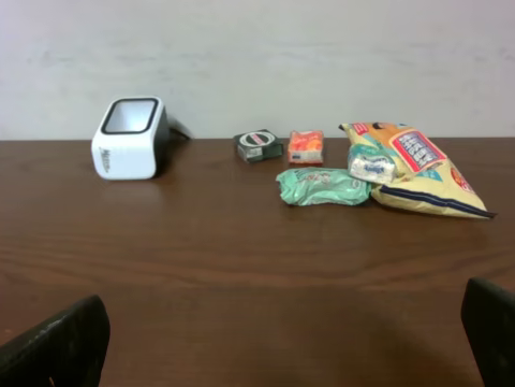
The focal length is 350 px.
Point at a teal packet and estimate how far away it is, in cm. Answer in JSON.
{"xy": [313, 186], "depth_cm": 41.4}
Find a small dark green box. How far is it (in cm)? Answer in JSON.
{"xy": [259, 144], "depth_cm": 51.9}
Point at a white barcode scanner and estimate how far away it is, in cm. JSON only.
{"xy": [130, 139], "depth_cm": 46.9}
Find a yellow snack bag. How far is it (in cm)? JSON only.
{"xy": [430, 188], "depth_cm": 37.7}
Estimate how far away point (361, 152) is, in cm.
41.5
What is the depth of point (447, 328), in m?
0.277
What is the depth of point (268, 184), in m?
0.478
